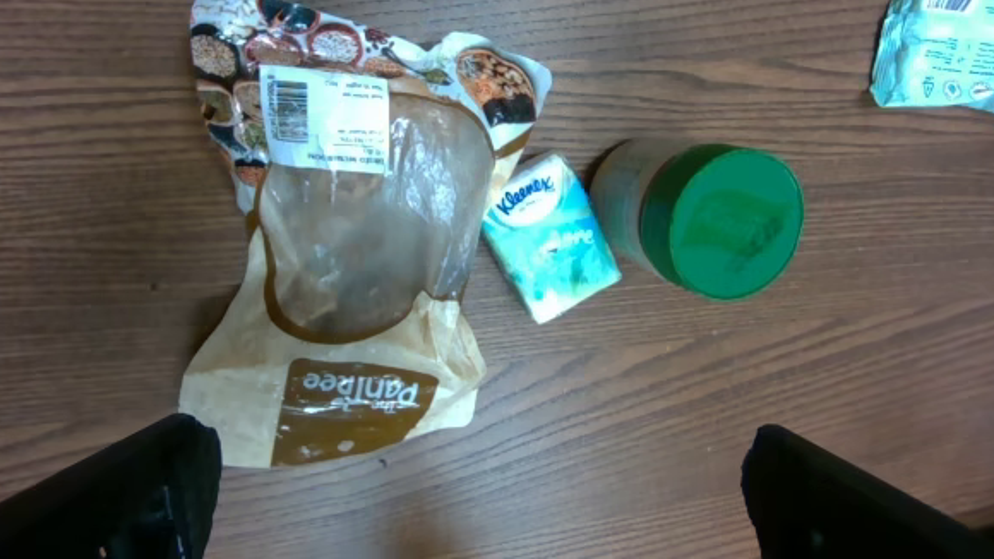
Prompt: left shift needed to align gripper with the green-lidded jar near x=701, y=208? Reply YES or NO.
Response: NO

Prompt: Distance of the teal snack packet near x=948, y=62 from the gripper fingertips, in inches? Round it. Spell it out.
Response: fifteen inches

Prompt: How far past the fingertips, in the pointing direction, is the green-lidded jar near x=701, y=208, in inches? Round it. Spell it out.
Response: six inches

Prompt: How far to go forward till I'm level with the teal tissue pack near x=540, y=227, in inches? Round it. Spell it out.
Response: seven inches

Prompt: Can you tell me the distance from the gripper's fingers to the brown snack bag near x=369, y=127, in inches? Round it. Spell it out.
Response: six inches

